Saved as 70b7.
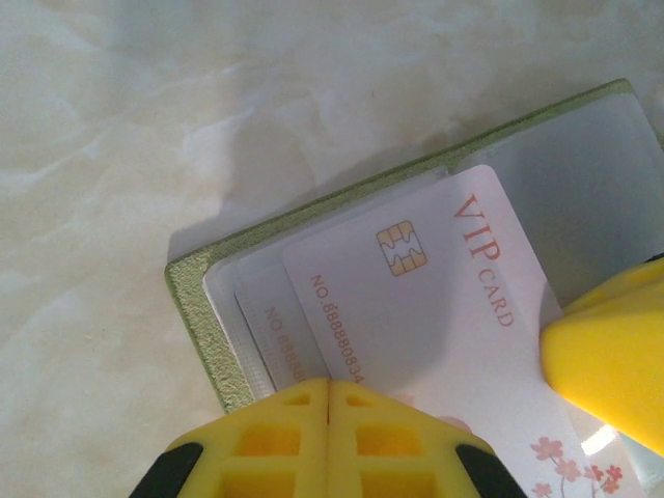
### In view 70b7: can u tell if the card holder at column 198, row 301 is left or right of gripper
left

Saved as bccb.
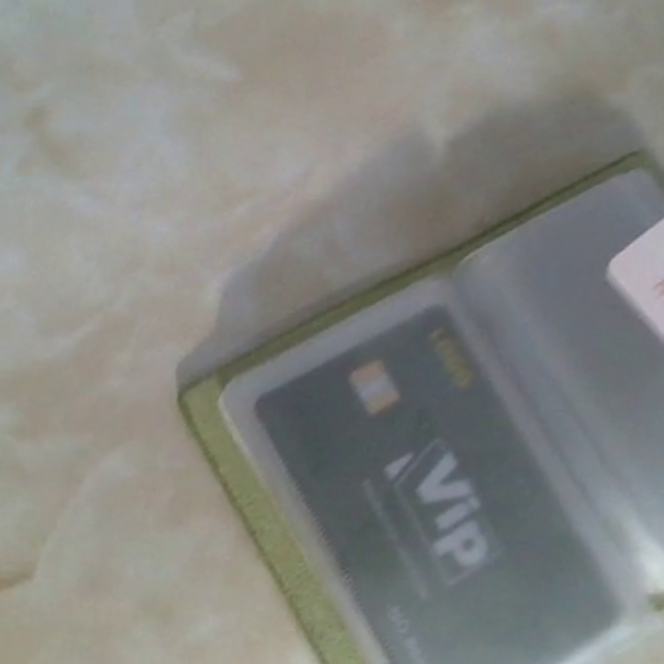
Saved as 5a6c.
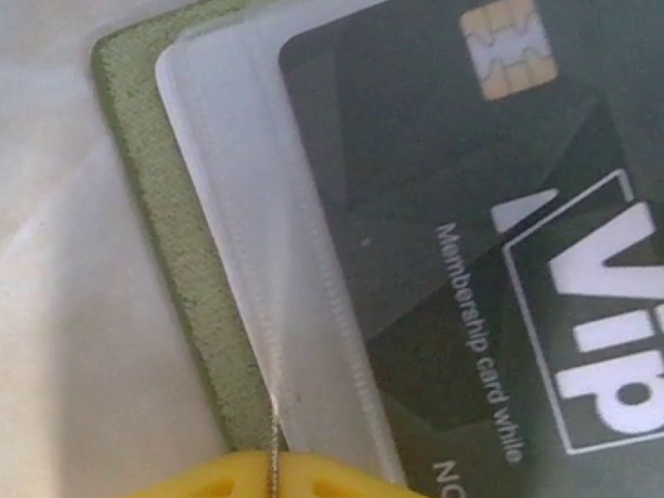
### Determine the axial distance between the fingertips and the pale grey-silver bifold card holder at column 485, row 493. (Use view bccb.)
7.7cm

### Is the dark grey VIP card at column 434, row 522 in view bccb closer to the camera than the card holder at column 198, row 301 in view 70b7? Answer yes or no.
no

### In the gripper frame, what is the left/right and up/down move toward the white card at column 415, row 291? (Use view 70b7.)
2.0cm right and 2.2cm up

